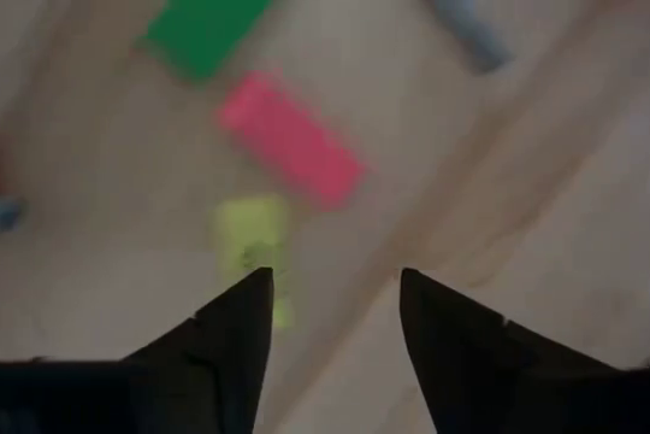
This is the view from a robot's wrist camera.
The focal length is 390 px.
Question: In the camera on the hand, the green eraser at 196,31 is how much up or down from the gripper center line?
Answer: 6.8 cm up.

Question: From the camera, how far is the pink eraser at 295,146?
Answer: 12.9 cm.

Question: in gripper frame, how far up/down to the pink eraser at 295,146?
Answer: 3.4 cm up.

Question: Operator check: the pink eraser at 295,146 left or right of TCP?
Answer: Left.

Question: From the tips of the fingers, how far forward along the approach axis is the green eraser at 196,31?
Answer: 2.7 cm.

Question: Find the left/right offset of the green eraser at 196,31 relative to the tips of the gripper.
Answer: 4.1 cm to the left.

